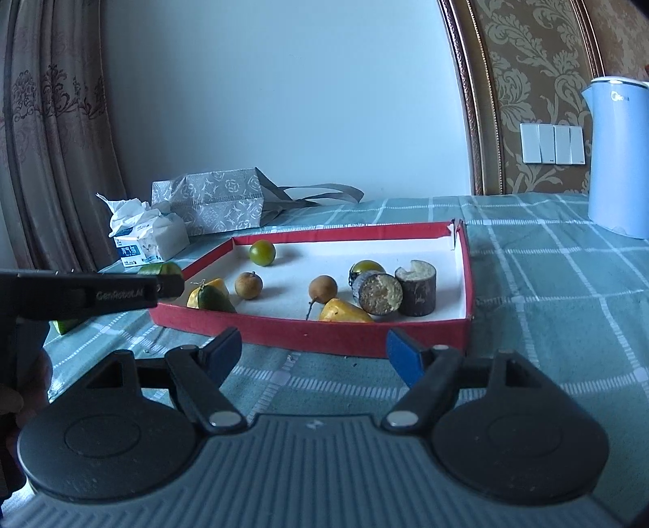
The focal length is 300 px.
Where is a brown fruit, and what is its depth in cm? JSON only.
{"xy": [248, 284], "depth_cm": 31.0}
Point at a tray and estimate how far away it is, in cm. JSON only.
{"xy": [271, 319], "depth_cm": 21.8}
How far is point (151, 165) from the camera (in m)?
1.01
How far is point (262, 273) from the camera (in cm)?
37.9
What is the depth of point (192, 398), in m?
0.06
